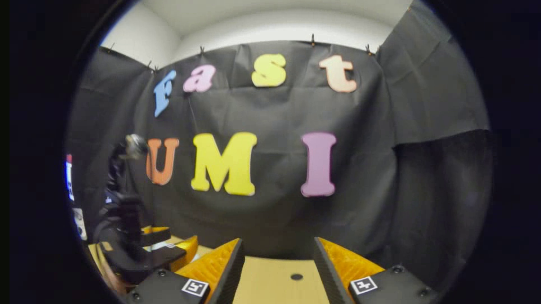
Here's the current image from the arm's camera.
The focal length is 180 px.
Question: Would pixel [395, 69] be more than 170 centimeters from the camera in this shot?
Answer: Nope

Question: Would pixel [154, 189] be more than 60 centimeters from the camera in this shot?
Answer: Yep

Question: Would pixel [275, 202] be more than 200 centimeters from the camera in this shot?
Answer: Nope

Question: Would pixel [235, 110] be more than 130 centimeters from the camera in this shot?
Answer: Nope

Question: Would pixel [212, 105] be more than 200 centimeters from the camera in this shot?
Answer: Nope

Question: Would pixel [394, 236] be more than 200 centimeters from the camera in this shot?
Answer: Nope

